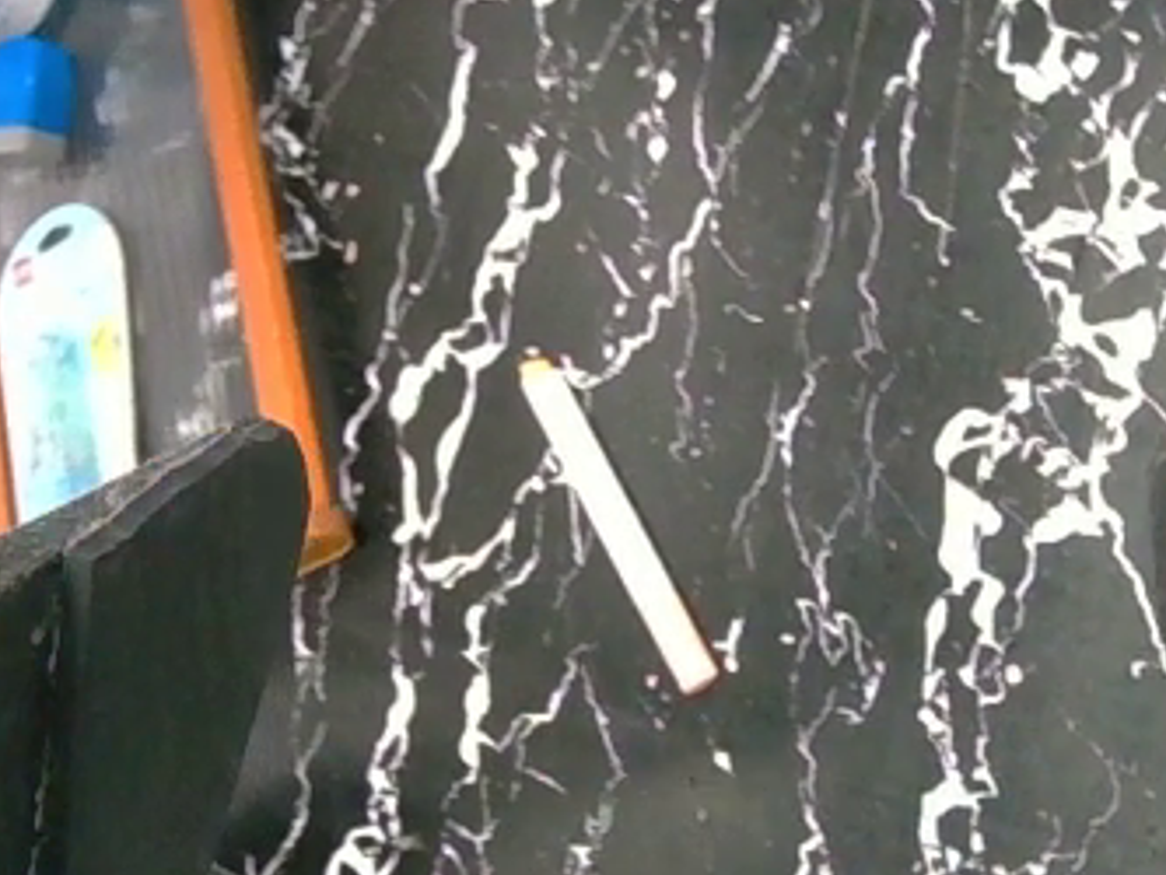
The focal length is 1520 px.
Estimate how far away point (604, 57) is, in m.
0.528
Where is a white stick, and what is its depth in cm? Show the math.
Pixel: (590, 477)
Edge pixels: (530, 362), (702, 687)
Apparent size = √((702 - 530)² + (687 - 362)²) = 368 px
Physical size ≈ 12.2 cm
Distance = focal length · physical size / apparent size = 1520 · 12.2 / 368 = 50.4 cm
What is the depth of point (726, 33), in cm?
50.4
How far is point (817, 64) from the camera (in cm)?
48.5
